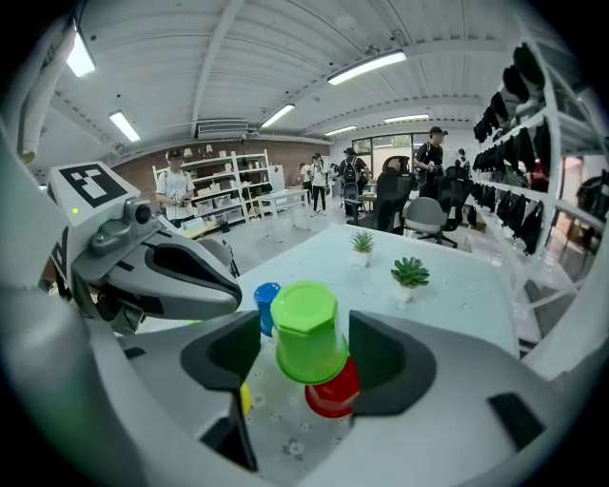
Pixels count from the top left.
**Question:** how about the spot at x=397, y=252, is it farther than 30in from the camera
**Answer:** no

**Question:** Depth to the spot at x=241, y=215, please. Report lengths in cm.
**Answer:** 390.9cm

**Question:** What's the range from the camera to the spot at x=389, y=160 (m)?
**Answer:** 1.007m

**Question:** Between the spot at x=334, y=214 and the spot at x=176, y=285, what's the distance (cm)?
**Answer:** 374.8cm

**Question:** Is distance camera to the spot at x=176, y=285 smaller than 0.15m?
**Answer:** yes

